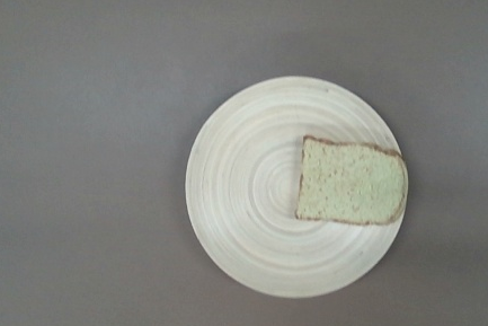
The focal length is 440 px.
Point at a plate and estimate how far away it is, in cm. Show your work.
Position in the image: (245, 159)
Endpoints: (287, 76), (299, 297)
Size in pixels = √((299 − 287)² + (297 − 76)²) = 221 px
Actual size ≈ 30.7 cm
Depth = focal length × actual size / size in pixels = 440 × 30.7 / 221 = 61.1 cm
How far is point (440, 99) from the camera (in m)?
0.60
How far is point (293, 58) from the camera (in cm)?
61.3
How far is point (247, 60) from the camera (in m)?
0.62
